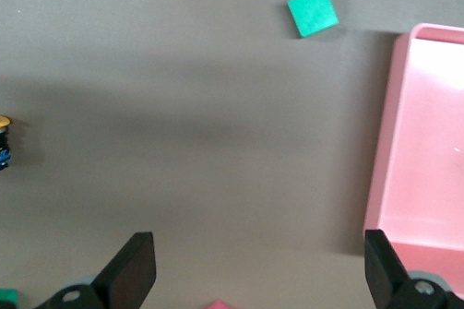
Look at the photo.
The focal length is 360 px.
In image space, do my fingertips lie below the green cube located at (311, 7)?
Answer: Yes.
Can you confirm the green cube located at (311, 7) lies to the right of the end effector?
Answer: Yes.
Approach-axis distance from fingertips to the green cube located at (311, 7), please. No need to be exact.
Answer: 29 cm.
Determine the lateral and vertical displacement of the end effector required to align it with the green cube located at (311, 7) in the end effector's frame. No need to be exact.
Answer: Right: 5 cm and up: 15 cm.
